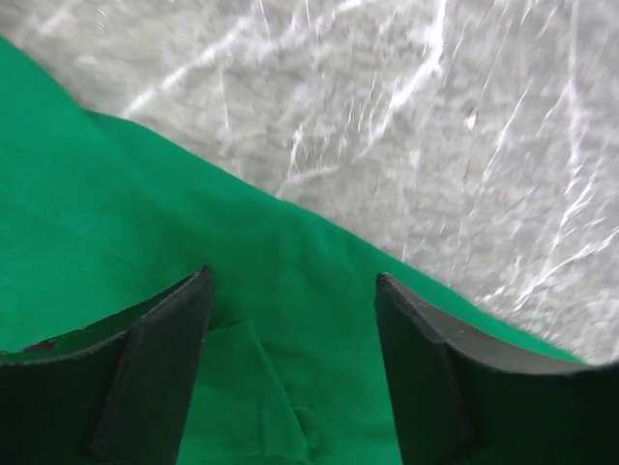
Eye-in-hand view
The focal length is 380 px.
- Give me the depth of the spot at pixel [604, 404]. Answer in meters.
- about 0.038 meters
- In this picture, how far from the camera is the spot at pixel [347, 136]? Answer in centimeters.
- about 20.2 centimeters
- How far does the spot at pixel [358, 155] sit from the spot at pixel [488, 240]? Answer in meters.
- about 0.105 meters
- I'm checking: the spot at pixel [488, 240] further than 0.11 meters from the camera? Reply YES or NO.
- YES
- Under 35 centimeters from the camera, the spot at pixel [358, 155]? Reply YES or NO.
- YES
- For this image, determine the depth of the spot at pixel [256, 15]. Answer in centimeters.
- about 18.2 centimeters
